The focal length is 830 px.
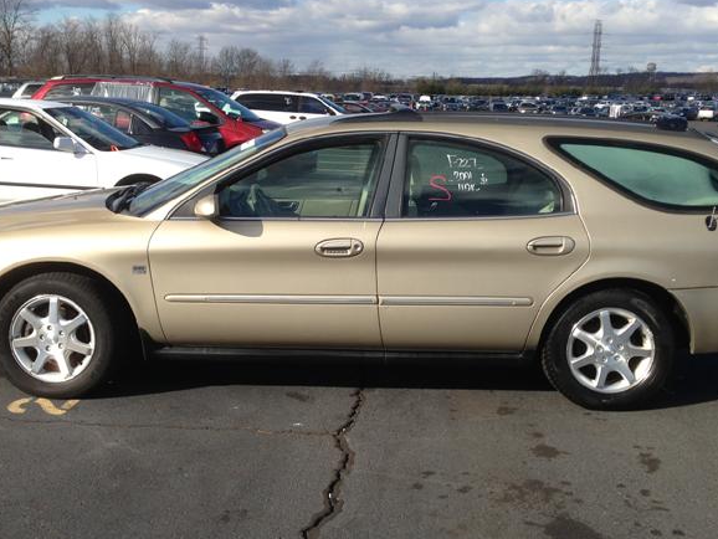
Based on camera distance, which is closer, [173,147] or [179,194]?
[179,194]

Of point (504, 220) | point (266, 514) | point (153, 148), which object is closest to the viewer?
point (266, 514)

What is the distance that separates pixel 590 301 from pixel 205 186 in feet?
6.99

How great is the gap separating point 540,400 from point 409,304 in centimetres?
101

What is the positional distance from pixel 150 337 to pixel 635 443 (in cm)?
258

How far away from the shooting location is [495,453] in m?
4.00

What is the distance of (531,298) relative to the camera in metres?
4.31

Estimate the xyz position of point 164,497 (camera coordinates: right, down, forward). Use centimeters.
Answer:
(-82, 97, 356)

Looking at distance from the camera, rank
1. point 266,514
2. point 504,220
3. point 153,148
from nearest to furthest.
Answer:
point 266,514 < point 504,220 < point 153,148

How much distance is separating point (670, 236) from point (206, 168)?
2.60m

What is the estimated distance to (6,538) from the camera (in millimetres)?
3233

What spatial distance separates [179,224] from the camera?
443cm

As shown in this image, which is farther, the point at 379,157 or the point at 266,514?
the point at 379,157

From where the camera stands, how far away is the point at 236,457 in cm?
394

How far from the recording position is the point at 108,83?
14.9 meters

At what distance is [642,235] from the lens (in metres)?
4.30

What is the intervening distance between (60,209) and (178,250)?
94 centimetres

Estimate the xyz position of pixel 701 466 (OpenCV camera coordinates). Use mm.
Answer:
(1602, 920, 3894)

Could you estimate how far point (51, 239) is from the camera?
4486 mm

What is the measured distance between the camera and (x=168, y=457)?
394 centimetres

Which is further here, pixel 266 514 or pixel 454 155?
pixel 454 155

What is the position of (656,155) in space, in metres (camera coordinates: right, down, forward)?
(1.63, -0.62, 4.53)

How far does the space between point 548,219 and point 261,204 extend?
5.03 feet
